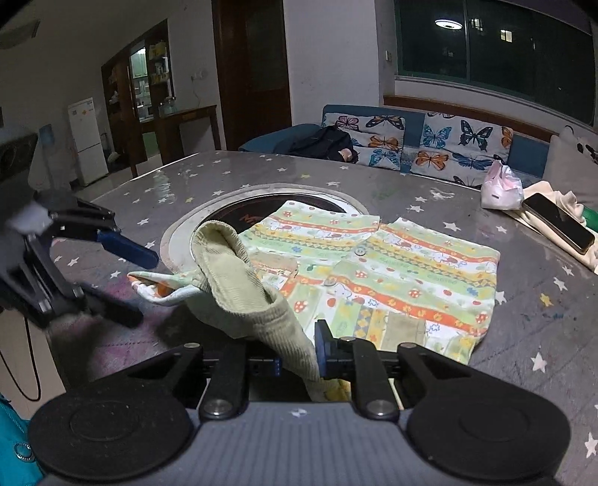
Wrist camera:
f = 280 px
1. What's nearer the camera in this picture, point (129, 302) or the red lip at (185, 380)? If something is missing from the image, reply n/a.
n/a
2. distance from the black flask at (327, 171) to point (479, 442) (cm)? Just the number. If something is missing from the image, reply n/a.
n/a
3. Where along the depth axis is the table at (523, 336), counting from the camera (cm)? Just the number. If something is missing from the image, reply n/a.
20.1
